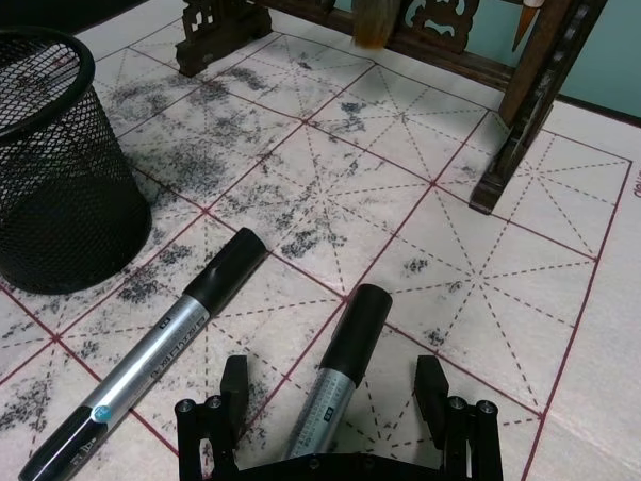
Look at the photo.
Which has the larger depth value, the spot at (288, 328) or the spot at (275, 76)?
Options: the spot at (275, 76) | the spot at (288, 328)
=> the spot at (275, 76)
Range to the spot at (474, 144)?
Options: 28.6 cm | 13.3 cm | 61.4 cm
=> 28.6 cm
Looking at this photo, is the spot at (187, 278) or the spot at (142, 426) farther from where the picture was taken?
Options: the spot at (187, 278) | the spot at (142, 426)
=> the spot at (187, 278)
